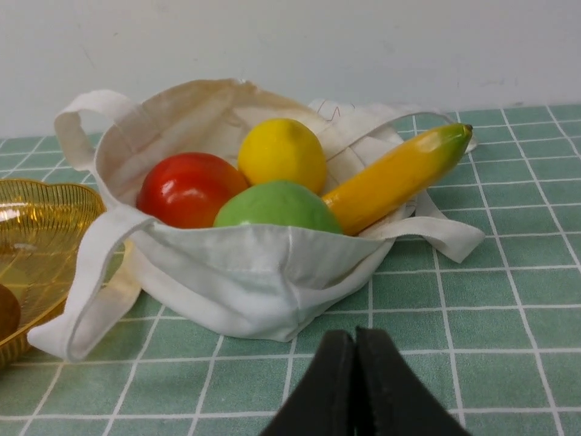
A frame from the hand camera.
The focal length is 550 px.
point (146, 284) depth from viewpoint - 0.366 meters
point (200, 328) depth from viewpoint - 0.350 meters
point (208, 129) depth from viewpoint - 0.439 meters
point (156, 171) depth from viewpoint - 0.372 meters
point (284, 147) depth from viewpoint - 0.383 meters
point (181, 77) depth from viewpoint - 0.631 meters
